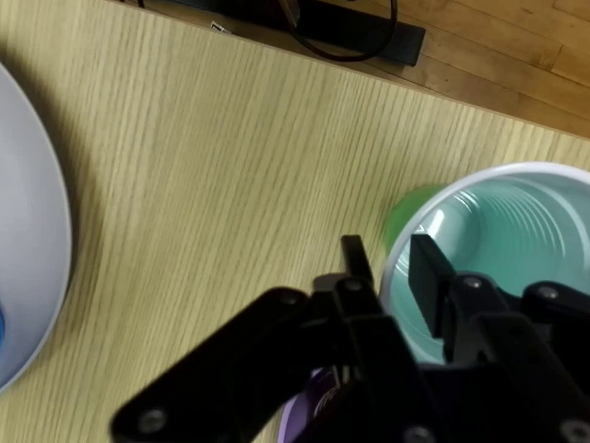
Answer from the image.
Operator: Guess how far the surface at (450, 49) is from the lens. I need it in cm. Round it. Leave out the unit.
Robot: 99
Operator: which is nearer, the surface at (223, 307) or the surface at (564, 101)
Robot: surface at (223, 307)
Operator: the depth at the surface at (277, 195) (cm)? Round it. Leave out the unit.
Robot: 27
Operator: Please tell me the depth of the surface at (34, 328) as seen from the camera. I need it in cm. Round it. Leave out the unit.
Robot: 28
Operator: depth of the surface at (433, 138)
I need it in cm. Round it. Leave out the unit.
Robot: 26
Operator: Determine whether the surface at (499, 281) is positioned at a distance of less than 30 cm from the camera.
Robot: Yep
Operator: how far the surface at (450, 49) from the surface at (499, 281)
I need it in cm. Round it. Leave out the unit.
Robot: 89
